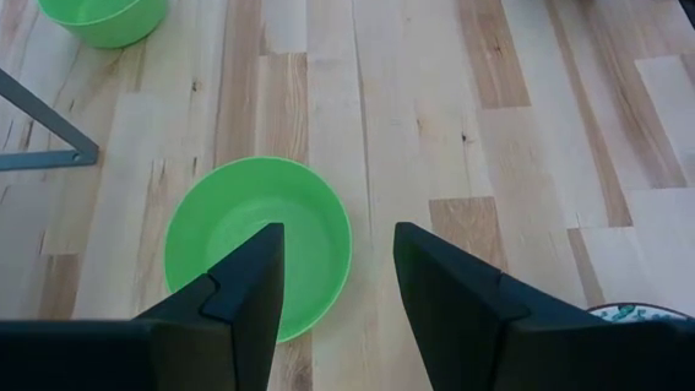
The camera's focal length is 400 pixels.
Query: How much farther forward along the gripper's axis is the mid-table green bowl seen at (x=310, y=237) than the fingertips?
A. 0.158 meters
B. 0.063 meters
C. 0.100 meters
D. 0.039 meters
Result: A. 0.158 meters
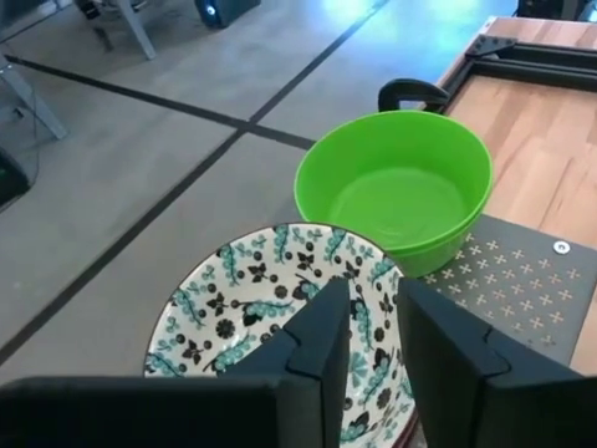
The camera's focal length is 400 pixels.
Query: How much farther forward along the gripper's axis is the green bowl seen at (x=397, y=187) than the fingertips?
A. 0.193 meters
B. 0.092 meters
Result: A. 0.193 meters
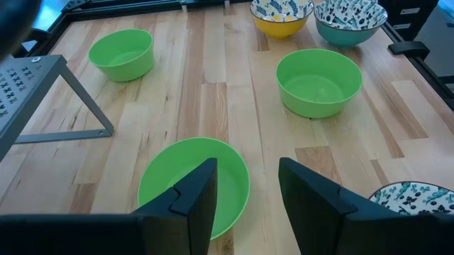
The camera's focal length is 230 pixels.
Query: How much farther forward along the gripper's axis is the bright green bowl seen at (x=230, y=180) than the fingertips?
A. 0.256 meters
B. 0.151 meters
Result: B. 0.151 meters
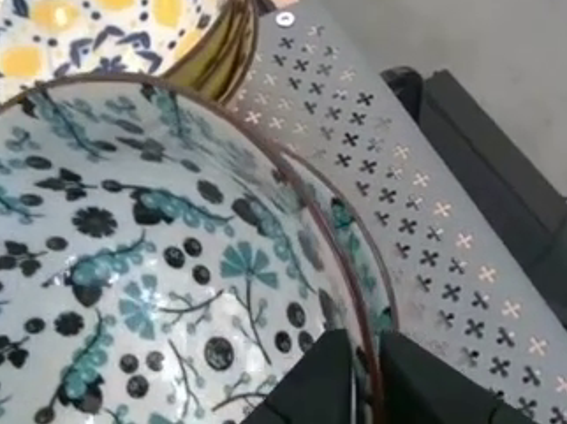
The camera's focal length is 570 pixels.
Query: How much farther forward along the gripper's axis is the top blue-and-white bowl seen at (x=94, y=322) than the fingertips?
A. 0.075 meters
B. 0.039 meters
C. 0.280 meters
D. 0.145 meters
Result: B. 0.039 meters
